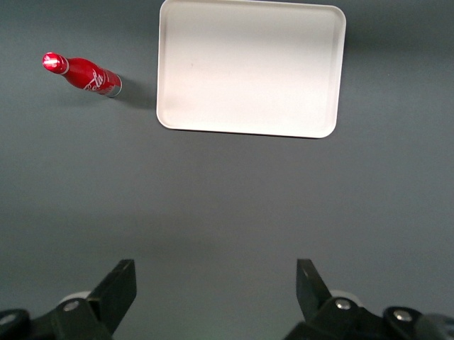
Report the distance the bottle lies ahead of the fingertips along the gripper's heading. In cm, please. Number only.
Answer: 32.6
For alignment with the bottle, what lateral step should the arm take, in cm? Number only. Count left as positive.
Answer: 24.1
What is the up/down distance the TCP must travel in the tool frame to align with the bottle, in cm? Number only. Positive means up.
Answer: 17.6
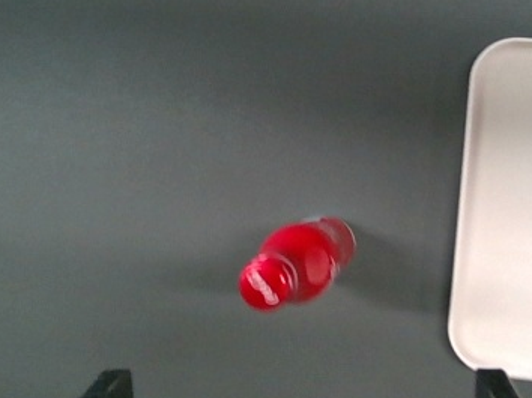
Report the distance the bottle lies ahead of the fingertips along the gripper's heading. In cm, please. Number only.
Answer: 17.1
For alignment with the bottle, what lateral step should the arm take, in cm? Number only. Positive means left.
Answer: 1.3
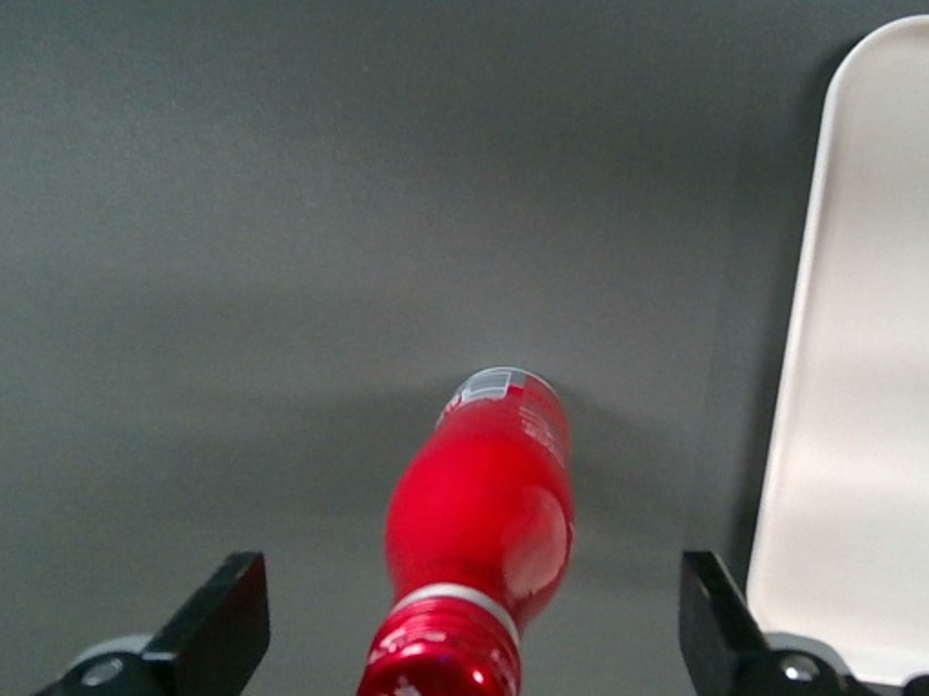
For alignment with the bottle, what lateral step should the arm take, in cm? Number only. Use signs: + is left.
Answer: -0.3
